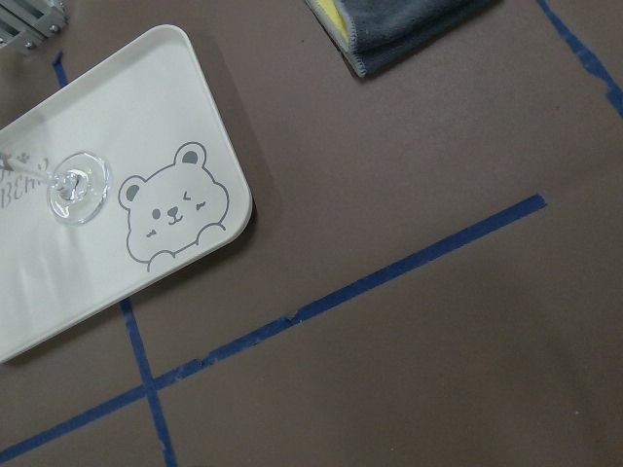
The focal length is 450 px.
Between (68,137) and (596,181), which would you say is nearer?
(596,181)

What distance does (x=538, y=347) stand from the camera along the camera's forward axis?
28.1 centimetres

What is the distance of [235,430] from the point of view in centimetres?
33.2

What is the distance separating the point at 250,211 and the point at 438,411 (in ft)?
0.642

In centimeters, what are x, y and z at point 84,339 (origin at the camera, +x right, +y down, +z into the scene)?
(-19.7, 9.3, 38.9)

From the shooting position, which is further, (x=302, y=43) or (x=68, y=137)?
(x=68, y=137)

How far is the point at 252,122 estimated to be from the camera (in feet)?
1.241

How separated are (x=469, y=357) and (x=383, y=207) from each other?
0.386ft

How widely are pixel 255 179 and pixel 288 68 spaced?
0.099 meters

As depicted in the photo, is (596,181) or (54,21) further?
(54,21)

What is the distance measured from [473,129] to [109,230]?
31.4 centimetres

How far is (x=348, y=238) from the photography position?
0.333m

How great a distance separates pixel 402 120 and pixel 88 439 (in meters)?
0.359

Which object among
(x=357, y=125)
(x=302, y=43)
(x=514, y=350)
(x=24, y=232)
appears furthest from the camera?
(x=24, y=232)

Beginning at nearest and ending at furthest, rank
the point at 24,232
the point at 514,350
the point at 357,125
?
the point at 514,350, the point at 357,125, the point at 24,232

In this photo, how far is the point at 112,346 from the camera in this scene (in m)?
0.378

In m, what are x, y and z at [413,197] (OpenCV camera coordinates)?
(0.072, -0.025, 0.324)

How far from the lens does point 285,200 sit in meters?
0.355

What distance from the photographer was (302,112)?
0.366 m

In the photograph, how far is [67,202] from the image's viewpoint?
16.48 inches

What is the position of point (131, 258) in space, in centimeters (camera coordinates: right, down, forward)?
(-15.6, 2.3, 38.7)

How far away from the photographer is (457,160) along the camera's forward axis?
1.048 ft

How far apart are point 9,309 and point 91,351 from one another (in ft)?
0.344
